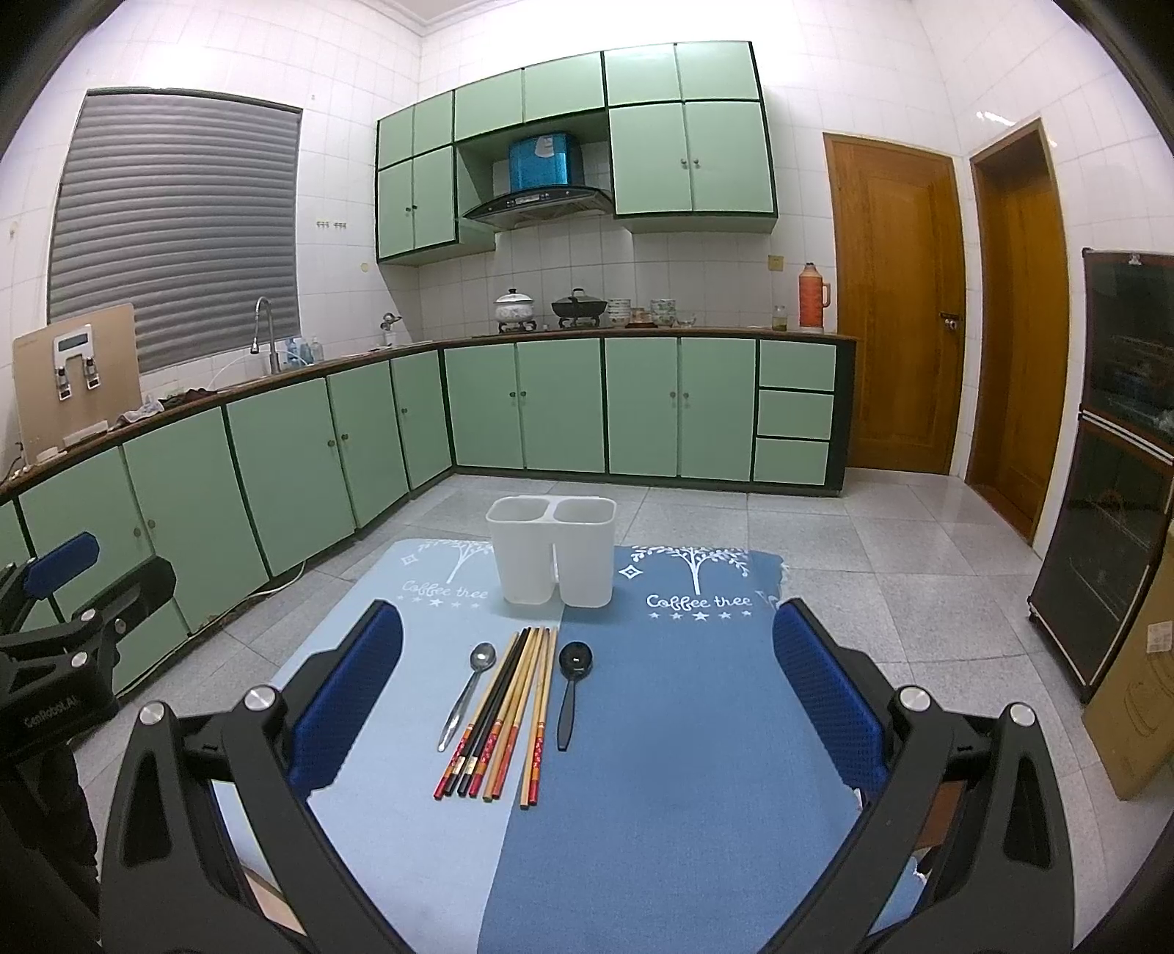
(1) Out of the blue mat at <683, 771> and the black spoon at <571, 687>, which one is the farther away?
Solution: The black spoon is the farther one.
(2) Do you know how wide the white two-compartment utensil holder at <552, 551> is, in inches?
Solution: 5.7 in, roughly.
(3) Of the white two-compartment utensil holder at <552, 551> and the metal spoon at <467, 690>, which is a longer way from the camera?
Solution: Looks like the white two-compartment utensil holder.
